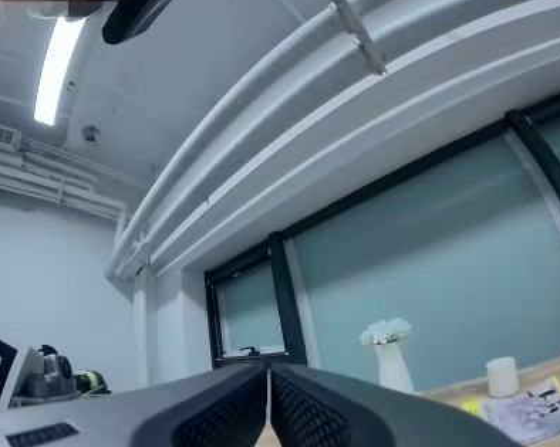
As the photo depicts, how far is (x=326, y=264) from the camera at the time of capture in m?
1.32

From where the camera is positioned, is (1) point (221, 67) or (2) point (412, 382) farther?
(1) point (221, 67)

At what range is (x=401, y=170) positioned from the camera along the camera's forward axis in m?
1.14

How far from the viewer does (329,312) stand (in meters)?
1.20

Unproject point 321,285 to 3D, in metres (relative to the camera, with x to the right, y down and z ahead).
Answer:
(0.266, 0.387, 1.287)

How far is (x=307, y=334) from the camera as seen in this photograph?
1.22 meters

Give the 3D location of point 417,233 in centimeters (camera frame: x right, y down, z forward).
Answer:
(72.4, 3.3, 103.4)

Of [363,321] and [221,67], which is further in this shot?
[221,67]

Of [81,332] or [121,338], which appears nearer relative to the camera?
[81,332]

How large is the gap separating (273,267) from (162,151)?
205.1cm

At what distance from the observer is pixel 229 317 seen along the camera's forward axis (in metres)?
1.72

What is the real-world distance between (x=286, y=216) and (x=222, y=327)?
1.16 m

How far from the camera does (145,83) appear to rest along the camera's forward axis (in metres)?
1.74

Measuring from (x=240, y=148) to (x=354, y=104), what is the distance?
61.5 centimetres

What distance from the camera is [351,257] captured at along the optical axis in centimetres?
122.4

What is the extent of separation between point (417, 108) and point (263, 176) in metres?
0.92

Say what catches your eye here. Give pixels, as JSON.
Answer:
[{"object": "printed booklet", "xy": [535, 409]}, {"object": "small white cylinder", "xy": [502, 375]}]

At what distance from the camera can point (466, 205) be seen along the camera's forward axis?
0.91m
